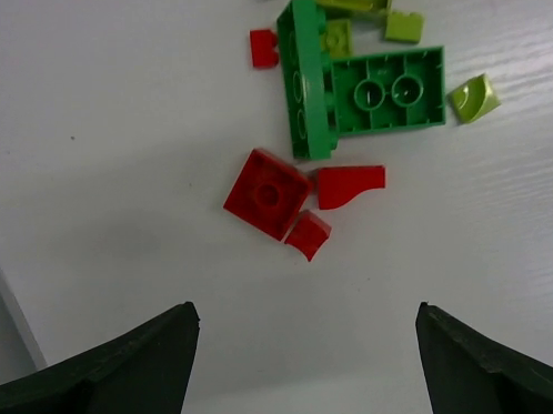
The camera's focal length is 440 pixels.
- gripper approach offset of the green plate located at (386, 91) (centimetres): 9.5
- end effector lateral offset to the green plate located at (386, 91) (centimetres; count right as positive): 3.4
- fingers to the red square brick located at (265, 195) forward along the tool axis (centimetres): 7.9
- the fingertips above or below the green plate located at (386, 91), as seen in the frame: below
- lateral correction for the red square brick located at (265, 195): left
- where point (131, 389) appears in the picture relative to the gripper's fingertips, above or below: below
